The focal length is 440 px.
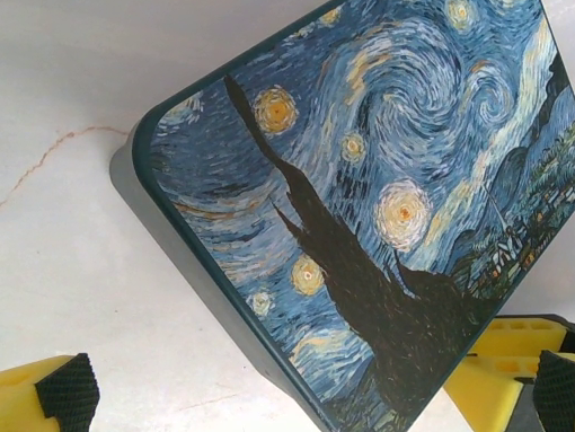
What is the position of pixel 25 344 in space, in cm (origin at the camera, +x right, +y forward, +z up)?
(-9.4, 16.1, -4.6)

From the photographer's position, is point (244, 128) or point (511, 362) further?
point (511, 362)

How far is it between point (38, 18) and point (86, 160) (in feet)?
0.17

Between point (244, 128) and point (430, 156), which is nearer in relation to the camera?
point (244, 128)

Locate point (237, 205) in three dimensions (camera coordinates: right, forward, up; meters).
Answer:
(-0.013, 0.119, 0.003)

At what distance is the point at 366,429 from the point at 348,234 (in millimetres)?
63

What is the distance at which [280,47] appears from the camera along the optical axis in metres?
0.12

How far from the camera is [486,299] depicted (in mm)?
165

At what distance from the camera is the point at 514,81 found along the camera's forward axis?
170 millimetres

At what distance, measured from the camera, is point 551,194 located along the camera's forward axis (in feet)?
0.60

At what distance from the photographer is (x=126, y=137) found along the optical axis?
17.6cm

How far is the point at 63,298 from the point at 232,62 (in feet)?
0.36

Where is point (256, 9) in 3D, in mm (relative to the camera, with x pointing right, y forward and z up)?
(-14, 201, 94)

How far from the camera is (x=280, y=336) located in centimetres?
12.6

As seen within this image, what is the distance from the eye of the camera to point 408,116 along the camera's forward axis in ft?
0.48

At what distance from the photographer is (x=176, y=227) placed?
0.11 m

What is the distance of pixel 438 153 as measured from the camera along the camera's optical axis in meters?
0.15

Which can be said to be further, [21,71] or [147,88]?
[147,88]

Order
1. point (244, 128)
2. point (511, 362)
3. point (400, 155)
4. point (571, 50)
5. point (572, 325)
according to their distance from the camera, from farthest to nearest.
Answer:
point (571, 50) → point (572, 325) → point (511, 362) → point (400, 155) → point (244, 128)

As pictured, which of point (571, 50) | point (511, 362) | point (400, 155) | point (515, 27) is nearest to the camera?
point (400, 155)

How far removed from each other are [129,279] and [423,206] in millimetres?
116

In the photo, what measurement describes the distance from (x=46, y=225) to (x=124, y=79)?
0.205ft

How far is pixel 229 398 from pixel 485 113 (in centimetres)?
16.0
